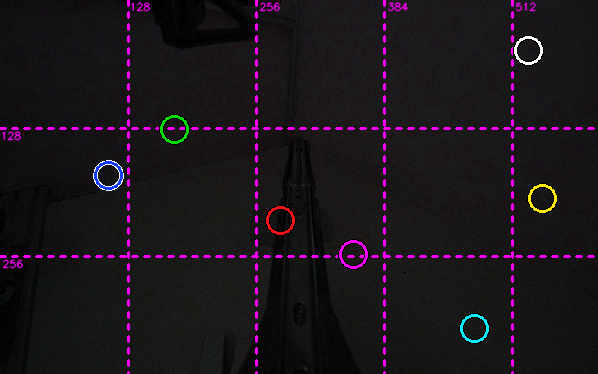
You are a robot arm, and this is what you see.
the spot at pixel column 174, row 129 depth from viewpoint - 63.4 cm
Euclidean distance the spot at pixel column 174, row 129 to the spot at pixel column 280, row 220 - 65.1 cm
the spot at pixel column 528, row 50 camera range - 38.5 cm
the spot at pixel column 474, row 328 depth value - 30.6 cm
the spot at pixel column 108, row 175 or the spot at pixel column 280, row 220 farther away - the spot at pixel column 108, row 175
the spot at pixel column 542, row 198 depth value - 41.6 cm
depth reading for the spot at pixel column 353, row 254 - 40.0 cm
